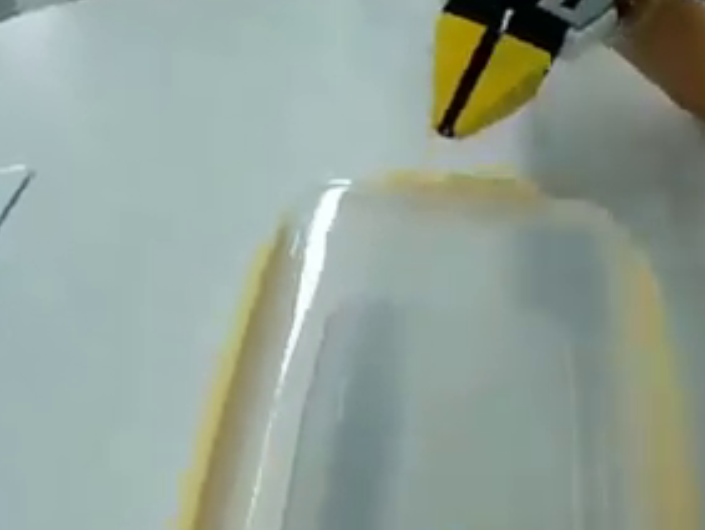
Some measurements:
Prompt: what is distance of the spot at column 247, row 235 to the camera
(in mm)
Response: The spot at column 247, row 235 is at a depth of 312 mm.

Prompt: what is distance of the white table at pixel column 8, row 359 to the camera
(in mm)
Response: The white table at pixel column 8, row 359 is at a depth of 271 mm.

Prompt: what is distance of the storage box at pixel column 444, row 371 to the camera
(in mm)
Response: The storage box at pixel column 444, row 371 is at a depth of 243 mm.

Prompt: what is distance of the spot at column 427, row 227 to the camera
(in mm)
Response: The spot at column 427, row 227 is at a depth of 304 mm.

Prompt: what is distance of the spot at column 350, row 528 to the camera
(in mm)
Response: The spot at column 350, row 528 is at a depth of 199 mm.

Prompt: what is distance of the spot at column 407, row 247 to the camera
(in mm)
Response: The spot at column 407, row 247 is at a depth of 295 mm.

